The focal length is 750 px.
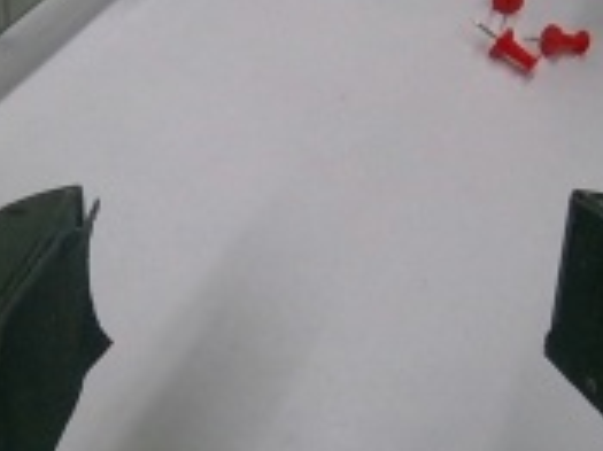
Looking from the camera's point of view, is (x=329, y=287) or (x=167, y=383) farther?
(x=329, y=287)

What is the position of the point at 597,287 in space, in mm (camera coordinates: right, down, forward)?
(37, 8, 98)

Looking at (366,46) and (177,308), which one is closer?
(177,308)

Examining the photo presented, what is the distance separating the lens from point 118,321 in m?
0.15

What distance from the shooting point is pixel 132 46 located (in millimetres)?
196

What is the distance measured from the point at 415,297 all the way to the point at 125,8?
0.362 ft

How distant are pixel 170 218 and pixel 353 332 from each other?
48 mm

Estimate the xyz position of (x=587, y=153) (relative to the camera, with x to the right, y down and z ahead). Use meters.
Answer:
(0.079, -0.020, 0.213)

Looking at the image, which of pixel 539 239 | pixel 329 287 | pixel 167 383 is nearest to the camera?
pixel 167 383

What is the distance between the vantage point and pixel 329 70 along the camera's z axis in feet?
0.68

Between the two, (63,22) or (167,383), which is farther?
(63,22)

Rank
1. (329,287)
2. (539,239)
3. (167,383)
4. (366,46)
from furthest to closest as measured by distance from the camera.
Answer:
(366,46), (539,239), (329,287), (167,383)

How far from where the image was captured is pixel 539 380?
17.0 centimetres

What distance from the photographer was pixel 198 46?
0.660 ft

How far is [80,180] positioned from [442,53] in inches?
4.46

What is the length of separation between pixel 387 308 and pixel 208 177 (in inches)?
2.05

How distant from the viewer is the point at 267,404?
0.497 feet

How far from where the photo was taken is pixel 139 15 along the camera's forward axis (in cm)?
20.2

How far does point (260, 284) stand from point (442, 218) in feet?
0.17

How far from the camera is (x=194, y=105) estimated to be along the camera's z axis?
190mm

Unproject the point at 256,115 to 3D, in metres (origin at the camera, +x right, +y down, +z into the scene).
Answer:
(-0.012, -0.028, 0.193)

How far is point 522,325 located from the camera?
0.18 meters
